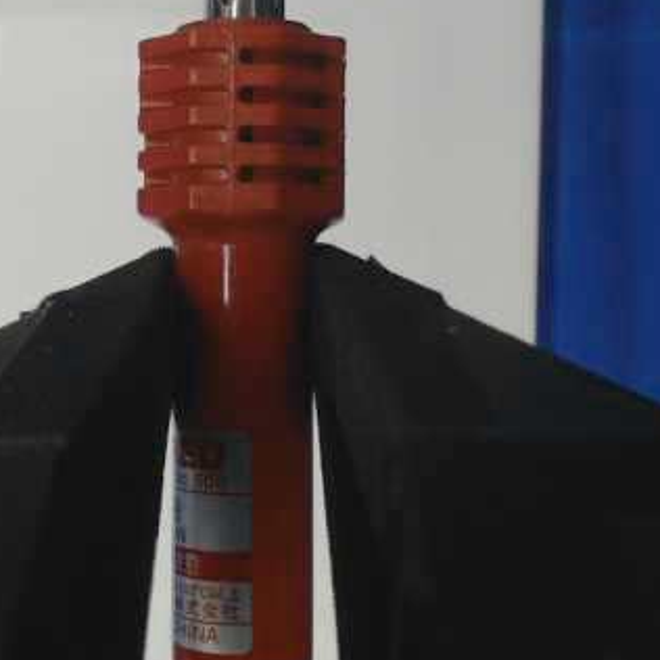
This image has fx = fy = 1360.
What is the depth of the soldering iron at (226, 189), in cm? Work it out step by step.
Physical size ~ 2.3 cm
Edge pixels: (138, 189), (341, 189)
Size in the image = 341 - 138 = 203 px
Depth = focal length * physical size / size in the image = 1360 * 2.3 / 203 = 15.4 cm
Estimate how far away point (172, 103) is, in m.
0.155
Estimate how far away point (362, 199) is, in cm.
32.2
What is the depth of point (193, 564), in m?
0.153
